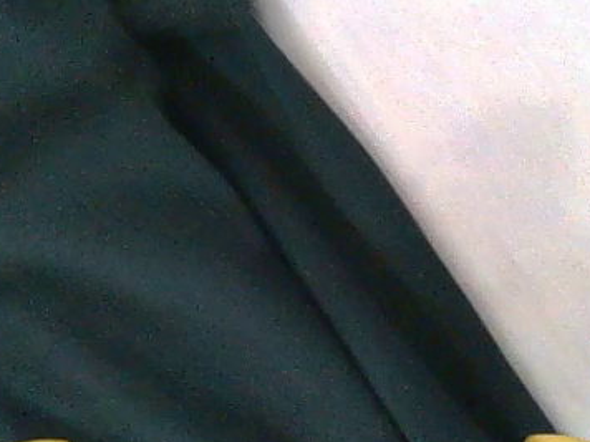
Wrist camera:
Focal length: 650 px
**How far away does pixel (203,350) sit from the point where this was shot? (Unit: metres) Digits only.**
0.173

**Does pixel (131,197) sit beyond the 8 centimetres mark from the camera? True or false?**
True

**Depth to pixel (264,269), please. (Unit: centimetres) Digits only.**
17.1

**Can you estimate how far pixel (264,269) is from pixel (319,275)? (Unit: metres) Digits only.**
0.016

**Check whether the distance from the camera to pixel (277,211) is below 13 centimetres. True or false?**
False

